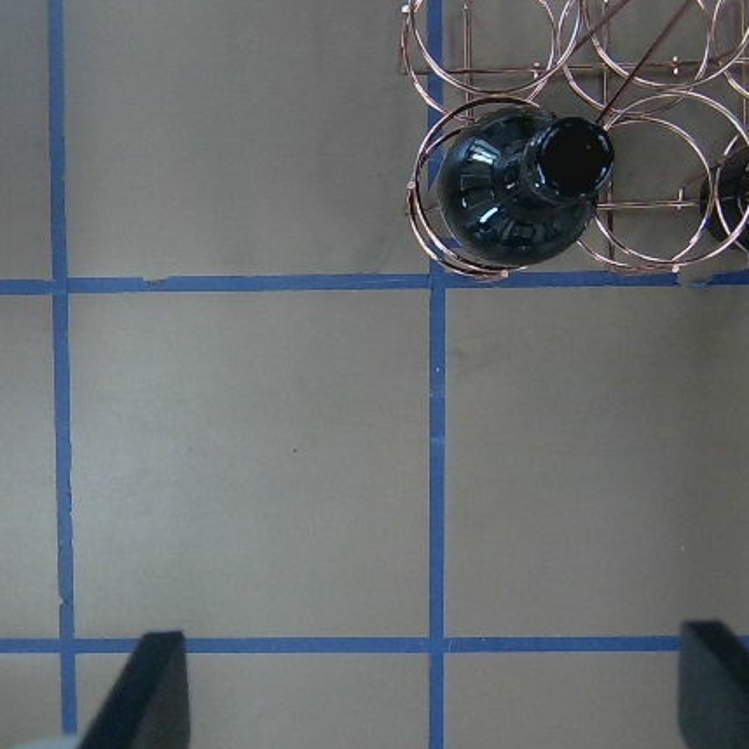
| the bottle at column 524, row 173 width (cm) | 6.9 |
